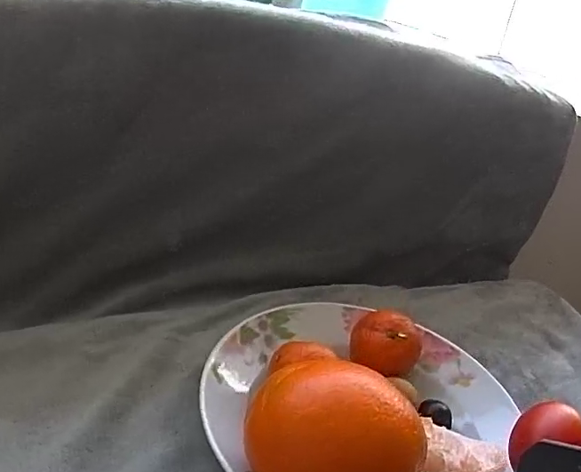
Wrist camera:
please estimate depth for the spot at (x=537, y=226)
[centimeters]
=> 56 cm.
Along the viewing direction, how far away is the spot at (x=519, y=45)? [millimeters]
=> 1435 mm.
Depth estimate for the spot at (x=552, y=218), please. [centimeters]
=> 56 cm.
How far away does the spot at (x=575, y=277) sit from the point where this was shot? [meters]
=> 0.64 m.
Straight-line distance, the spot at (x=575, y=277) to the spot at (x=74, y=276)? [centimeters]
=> 60 cm.
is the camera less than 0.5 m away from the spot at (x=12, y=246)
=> Yep.
